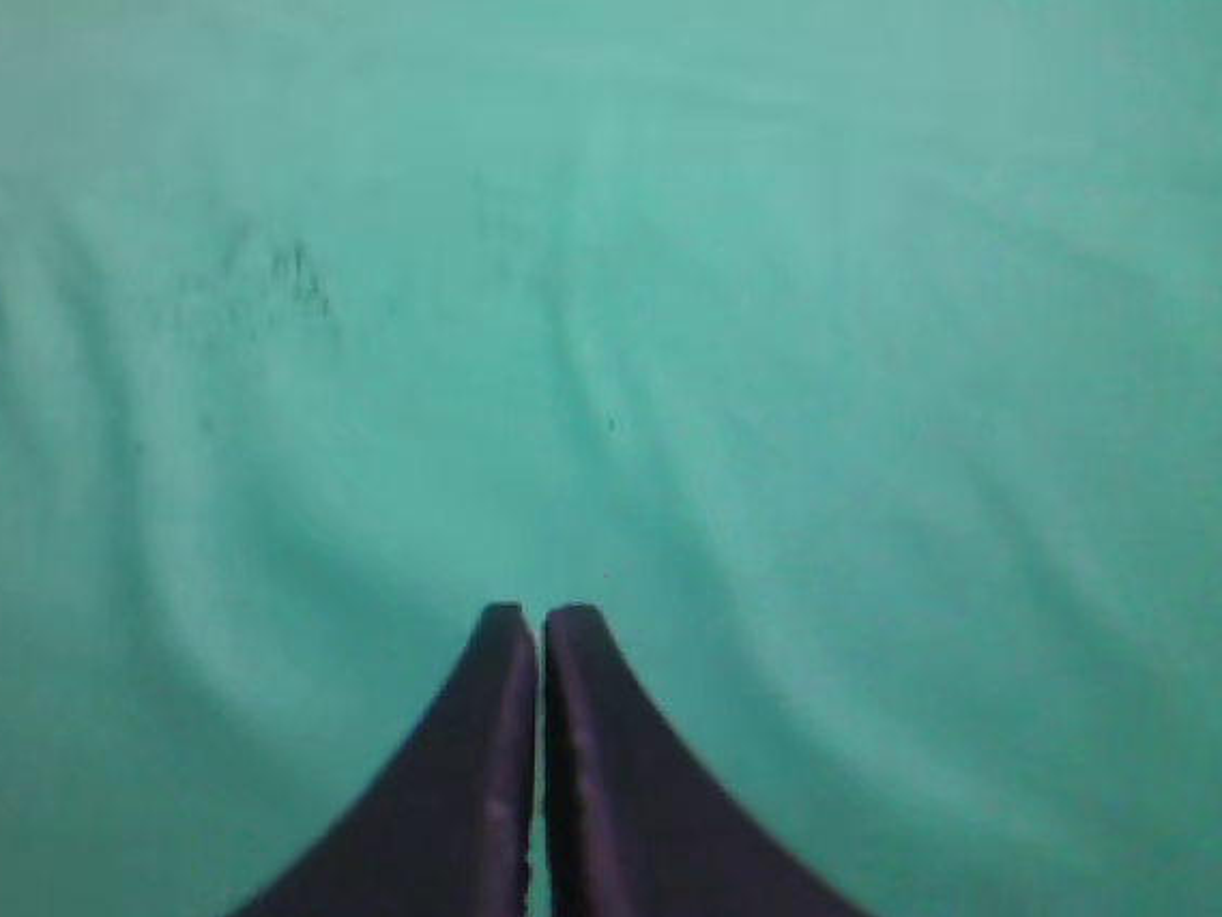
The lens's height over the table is 29.6 cm.
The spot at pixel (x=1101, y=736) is 0.0 cm above the table.
